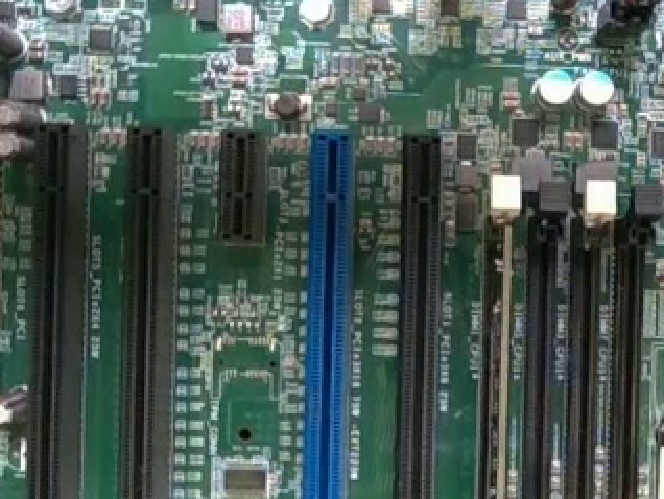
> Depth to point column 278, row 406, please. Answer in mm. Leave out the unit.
197
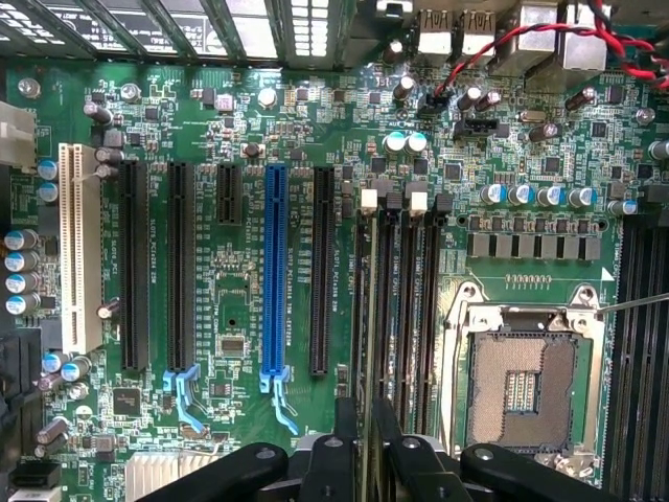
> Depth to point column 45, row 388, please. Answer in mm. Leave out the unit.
179
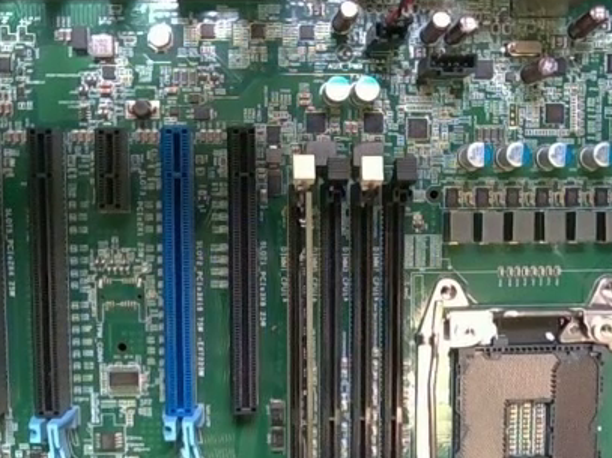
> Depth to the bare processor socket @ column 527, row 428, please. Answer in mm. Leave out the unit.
204
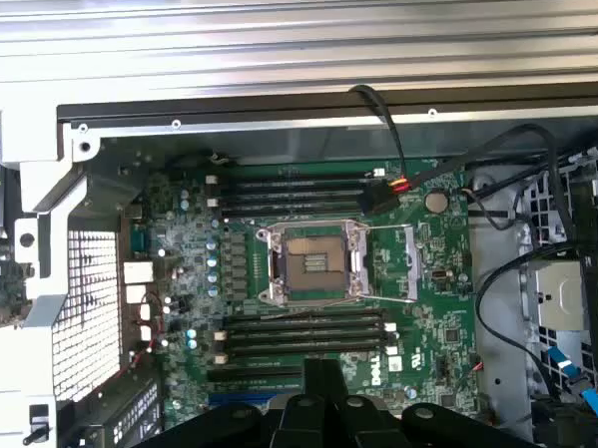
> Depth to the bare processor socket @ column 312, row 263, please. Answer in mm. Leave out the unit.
361
